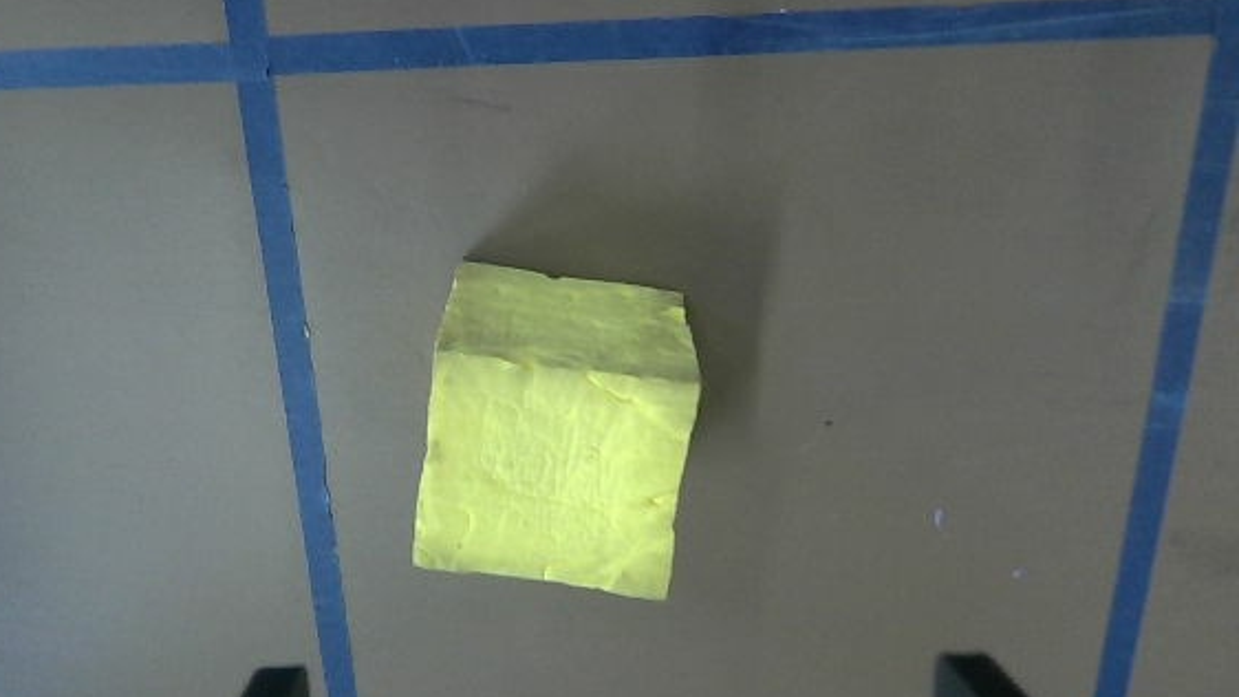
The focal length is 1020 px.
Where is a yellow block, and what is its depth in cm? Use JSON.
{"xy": [561, 459], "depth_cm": 23.4}
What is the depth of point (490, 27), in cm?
25.7
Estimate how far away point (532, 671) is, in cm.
32.8
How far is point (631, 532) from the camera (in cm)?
23.8
